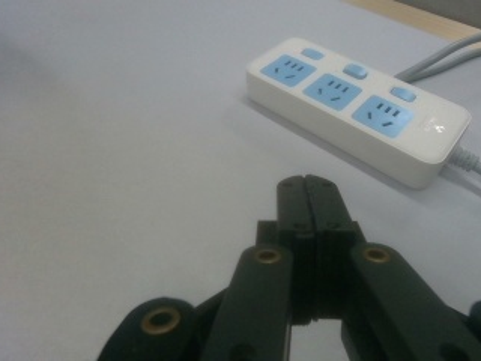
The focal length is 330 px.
> To tow the blue switch button at pixel x=402, y=94 further from the centre of the photo, which side of it should the rope be tied to, right or left?
right
> Hit the small light-blue button at pixel x=355, y=71 from its left side, as seen in the image: would it move toward the picture's middle?
no
> With pixel columns counted from the left edge, is the centre column minus the power strip's column negative or positive?
negative
> Would rotating the camera to the right push the power strip further from the centre of view?
no
